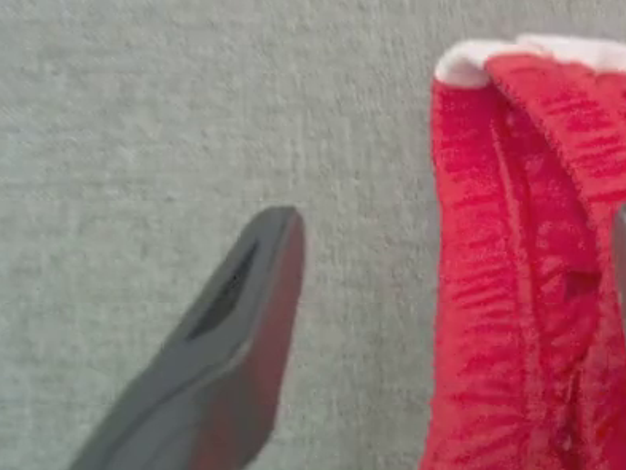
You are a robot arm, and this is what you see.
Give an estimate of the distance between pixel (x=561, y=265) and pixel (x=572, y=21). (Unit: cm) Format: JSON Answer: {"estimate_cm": 8.6}
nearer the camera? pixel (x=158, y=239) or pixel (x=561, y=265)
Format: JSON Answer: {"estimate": "pixel (x=561, y=265)"}
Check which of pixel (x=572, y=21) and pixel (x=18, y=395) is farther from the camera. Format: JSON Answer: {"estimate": "pixel (x=572, y=21)"}
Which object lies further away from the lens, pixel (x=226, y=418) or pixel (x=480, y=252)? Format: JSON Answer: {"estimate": "pixel (x=480, y=252)"}
